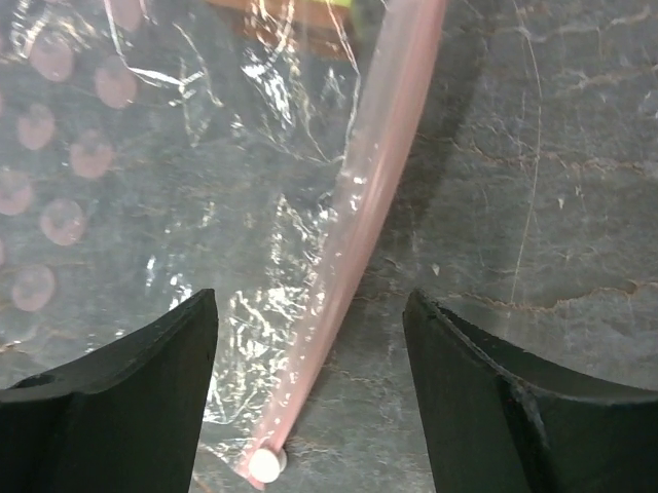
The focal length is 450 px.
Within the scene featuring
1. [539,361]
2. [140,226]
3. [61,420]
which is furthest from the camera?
[140,226]

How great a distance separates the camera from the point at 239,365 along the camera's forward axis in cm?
21.4

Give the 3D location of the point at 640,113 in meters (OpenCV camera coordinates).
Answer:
(0.123, -0.053, 0.179)

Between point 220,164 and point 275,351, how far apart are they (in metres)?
0.095

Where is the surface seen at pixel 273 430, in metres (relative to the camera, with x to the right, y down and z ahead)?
(-0.026, 0.087, 0.208)

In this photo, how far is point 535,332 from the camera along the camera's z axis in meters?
0.186

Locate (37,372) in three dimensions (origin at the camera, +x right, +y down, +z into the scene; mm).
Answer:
(-162, 70, 240)

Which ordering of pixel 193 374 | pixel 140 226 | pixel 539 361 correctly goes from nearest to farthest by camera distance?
pixel 539 361 < pixel 193 374 < pixel 140 226

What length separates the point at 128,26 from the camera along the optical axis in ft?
0.752

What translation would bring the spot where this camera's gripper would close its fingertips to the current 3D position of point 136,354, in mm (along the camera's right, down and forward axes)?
(-33, 5, -61)

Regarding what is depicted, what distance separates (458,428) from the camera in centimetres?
9.5

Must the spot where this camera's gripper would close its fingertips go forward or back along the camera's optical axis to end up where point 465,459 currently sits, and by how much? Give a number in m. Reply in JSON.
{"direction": "back", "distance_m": 0.058}

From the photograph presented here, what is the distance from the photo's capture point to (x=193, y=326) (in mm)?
116

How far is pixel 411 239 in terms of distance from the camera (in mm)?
197

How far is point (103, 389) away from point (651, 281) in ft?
0.642

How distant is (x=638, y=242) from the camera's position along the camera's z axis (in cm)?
17.8

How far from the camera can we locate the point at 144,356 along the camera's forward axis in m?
0.087

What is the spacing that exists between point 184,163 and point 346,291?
10.3 centimetres

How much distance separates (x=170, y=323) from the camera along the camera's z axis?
0.361 ft

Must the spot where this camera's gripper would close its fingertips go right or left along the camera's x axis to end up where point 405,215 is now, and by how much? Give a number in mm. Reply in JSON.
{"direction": "right", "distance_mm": 40}

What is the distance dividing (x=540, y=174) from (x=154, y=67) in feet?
0.630

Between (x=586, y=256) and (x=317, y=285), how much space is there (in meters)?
0.113

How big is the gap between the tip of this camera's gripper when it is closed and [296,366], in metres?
0.070

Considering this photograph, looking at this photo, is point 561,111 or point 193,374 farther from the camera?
point 561,111

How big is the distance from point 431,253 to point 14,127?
0.781 feet

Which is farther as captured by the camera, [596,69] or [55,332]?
[55,332]

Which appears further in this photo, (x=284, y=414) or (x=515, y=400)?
(x=284, y=414)
